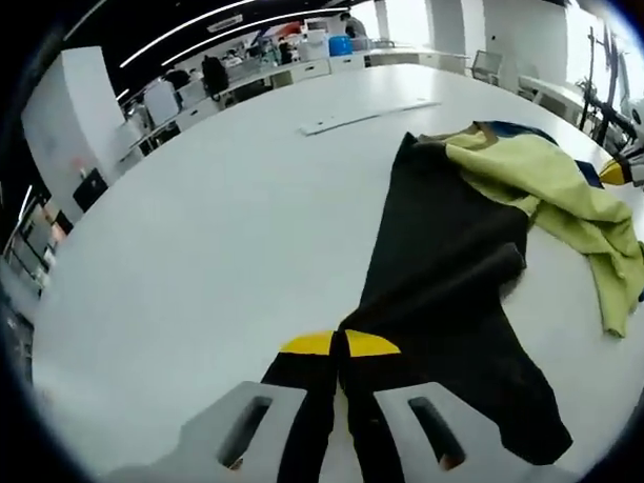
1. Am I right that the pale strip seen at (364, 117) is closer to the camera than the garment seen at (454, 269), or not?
nope
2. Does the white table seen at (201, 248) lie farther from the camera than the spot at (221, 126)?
nope
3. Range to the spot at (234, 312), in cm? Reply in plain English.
The distance from the camera to the spot at (234, 312) is 15.1 cm.
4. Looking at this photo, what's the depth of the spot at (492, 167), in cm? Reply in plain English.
In camera coordinates, the spot at (492, 167) has a depth of 15.0 cm.
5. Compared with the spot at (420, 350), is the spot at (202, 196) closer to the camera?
nope
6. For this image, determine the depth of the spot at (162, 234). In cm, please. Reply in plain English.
From the lens, the spot at (162, 234) is about 24.2 cm away.
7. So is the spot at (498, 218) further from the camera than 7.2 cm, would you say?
yep
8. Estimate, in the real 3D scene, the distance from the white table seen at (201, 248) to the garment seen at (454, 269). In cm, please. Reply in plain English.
From the white table seen at (201, 248) to the garment seen at (454, 269) it is 22.0 cm.
